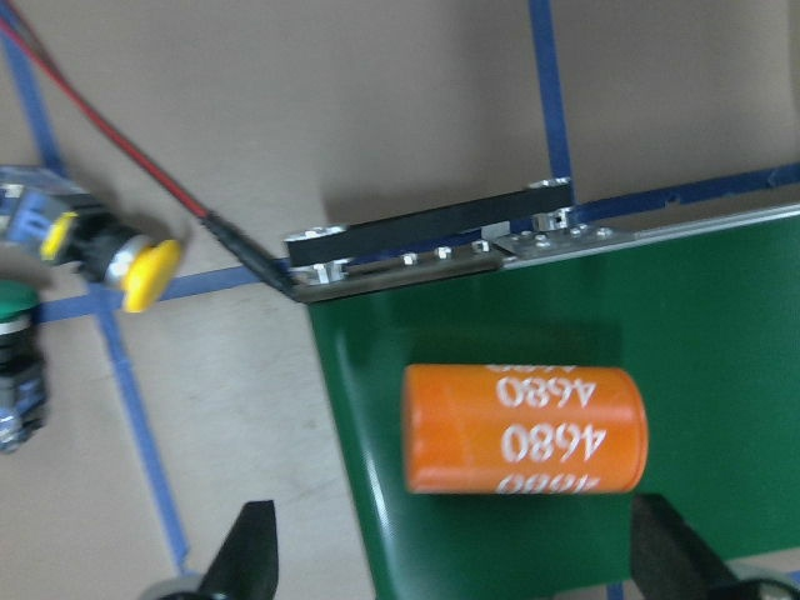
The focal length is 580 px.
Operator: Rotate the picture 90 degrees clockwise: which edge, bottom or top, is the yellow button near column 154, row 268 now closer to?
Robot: top
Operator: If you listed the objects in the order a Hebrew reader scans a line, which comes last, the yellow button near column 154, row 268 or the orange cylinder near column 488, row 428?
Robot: the yellow button
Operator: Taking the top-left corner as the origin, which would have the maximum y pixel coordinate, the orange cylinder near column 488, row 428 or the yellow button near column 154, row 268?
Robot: the orange cylinder
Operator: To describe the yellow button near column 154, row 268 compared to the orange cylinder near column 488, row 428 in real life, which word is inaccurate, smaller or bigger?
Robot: bigger
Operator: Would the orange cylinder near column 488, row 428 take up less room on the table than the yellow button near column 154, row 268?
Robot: no
